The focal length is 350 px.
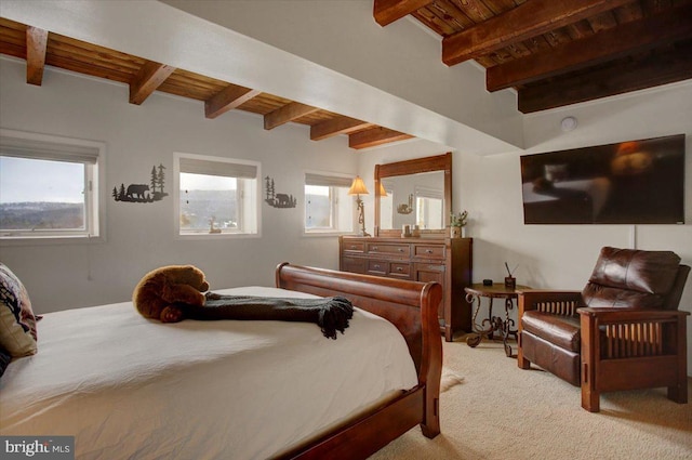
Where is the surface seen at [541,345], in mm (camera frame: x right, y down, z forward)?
(1480, 878, 2660)

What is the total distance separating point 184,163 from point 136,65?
1009 millimetres

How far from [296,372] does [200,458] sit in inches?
16.2

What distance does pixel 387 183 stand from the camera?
4914 mm

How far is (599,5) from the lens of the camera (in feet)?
6.16

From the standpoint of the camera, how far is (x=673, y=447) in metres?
1.87

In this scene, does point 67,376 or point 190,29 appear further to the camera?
point 190,29

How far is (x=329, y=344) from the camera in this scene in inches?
60.8

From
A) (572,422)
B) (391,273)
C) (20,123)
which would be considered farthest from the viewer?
(391,273)

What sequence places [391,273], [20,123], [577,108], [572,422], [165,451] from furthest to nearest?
[391,273]
[577,108]
[20,123]
[572,422]
[165,451]

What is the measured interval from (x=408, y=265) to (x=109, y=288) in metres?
2.99

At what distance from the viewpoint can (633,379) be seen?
2.32 meters

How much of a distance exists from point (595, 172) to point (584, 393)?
1.93 meters

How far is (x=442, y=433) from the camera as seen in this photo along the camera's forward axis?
2.00m

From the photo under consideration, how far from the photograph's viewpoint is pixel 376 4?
6.70 ft

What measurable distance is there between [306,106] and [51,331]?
2.75 m

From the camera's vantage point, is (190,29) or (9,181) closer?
(190,29)

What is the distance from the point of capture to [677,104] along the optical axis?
9.29 ft

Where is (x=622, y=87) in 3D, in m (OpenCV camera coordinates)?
(2.35, -1.21, 2.98)

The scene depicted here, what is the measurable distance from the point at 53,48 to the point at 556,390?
4396 mm

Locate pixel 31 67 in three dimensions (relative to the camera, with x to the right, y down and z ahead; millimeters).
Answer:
(-2304, -1190, 2572)

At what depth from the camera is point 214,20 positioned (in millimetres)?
1435

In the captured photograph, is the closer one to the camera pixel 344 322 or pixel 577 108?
pixel 344 322
